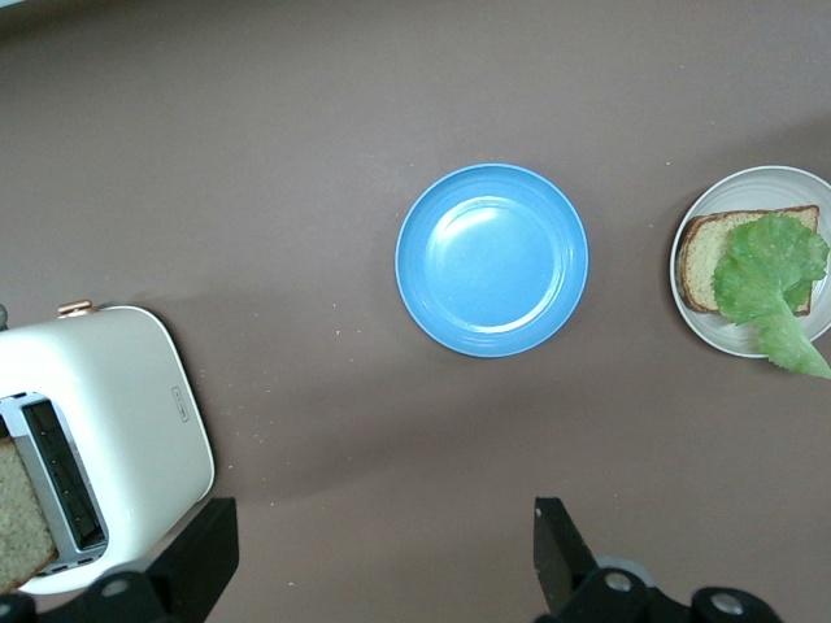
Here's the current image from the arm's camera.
A vertical partition drawn in the image halfway between the white toaster located at (117, 415) and the ruffled lettuce leaf located at (769, 265) splits the picture in two. Which part holds the white toaster located at (117, 415): left or right?
a. left b. right
Answer: a
If you scanned the image starting at its right edge, which would you reach last, the white toaster located at (117, 415) or the ruffled lettuce leaf located at (769, 265)?
a. the white toaster b. the ruffled lettuce leaf
Answer: a
